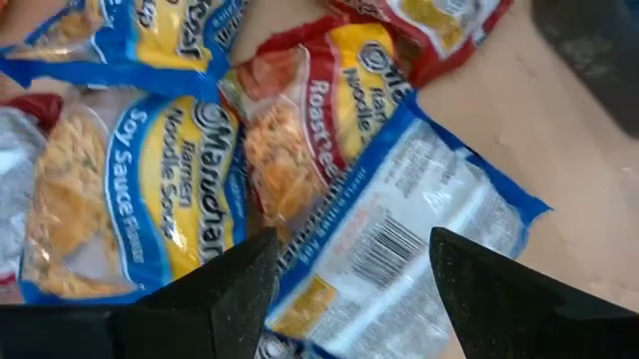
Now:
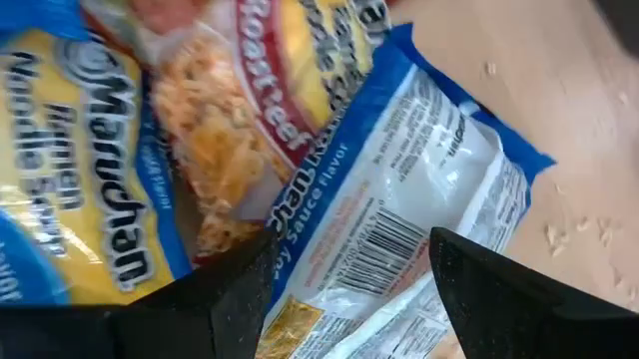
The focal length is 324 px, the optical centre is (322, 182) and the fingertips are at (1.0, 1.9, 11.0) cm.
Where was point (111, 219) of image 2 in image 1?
[205, 219]
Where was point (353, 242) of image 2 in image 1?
[366, 239]
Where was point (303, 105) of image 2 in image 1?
[345, 153]
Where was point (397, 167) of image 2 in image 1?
[401, 187]
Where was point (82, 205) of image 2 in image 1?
[190, 206]
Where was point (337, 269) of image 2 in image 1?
[352, 259]
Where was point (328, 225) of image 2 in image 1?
[348, 225]
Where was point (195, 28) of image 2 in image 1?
[278, 98]
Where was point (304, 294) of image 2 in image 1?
[326, 275]
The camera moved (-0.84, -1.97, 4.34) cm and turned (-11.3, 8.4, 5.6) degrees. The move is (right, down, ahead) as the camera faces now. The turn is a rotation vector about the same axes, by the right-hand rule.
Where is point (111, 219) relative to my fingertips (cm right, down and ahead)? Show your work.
Match in image 1: (205, 219)
Lens distortion: small
Corrected for the turn = (205, 219) rotated by (11.3, -8.4, -5.6) degrees = (150, 170)
Disparity in y = 170 - 219 = -49 px
Pixels from centre = 170 - 182 = -12 px
Depth = (focal length × move down - pixels from centre × move ahead) / disparity = (324 × (-1.97) - (-12) × 4.34) / (-49) = (-638.28 - (-52.08)) / (-49) = -586.2 / (-49) = 12.0 cm
Right of the camera = (x - centre x) × depth / focal length = (111 - 322) × 12.0 / 324 = -7.8 cm
Down from the camera = (y - centre y) × depth / focal length = (219 - 182) × 12.0 / 324 = 1.4 cm
From the fingertips = (right, down, depth) - fingertips = (-7.8, 1.4, 12.0) - (1.0, 1.9, 11.0) = (-8.8, -0.5, 1.0) cm
Between the fingers? no
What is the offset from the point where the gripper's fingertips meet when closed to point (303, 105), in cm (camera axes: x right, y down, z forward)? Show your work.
Match in image 1: (345, 153)
Lens distortion: small
Corrected for the turn = (345, 153) rotated by (11.3, -8.4, -5.6) degrees = (291, 87)
Disparity in y = 87 - 105 = -18 px
Pixels from centre = 87 - 182 = -95 px
Depth = (focal length × move down - pixels from centre × move ahead) / disparity = (324 × (-1.97) - (-95) × 4.34) / (-18) = (-638.28 - (-412.3)) / (-18) = -225.98 / (-18) = 12.6 cm
Right of the camera = (x - centre x) × depth / focal length = (303 - 322) × 12.6 / 324 = -0.7 cm
Down from the camera = (y - centre y) × depth / focal length = (105 - 182) × 12.6 / 324 = -3.0 cm
From the fingertips = (right, down, depth) - fingertips = (-0.7, -3.0, 12.6) - (1.0, 1.9, 11.0) = (-1.7, -4.9, 1.6) cm
Between the fingers? no
